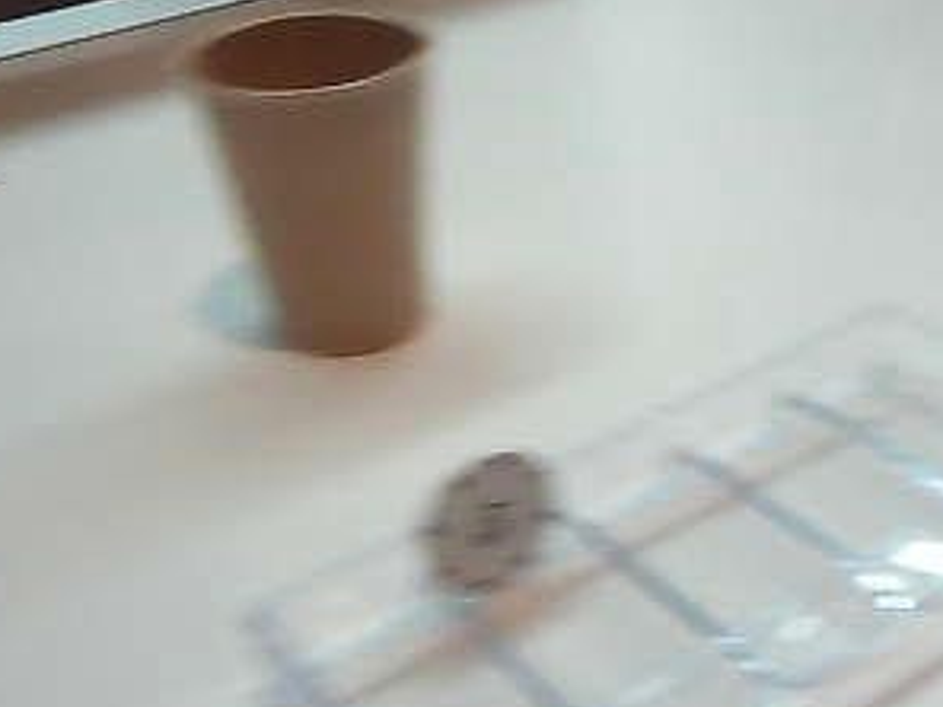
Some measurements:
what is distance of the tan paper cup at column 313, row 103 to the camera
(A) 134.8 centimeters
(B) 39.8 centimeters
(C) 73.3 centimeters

(B)

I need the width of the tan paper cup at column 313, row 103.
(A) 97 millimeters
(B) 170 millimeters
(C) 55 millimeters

(C)

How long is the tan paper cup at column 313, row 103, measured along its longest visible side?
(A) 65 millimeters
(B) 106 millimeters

(B)

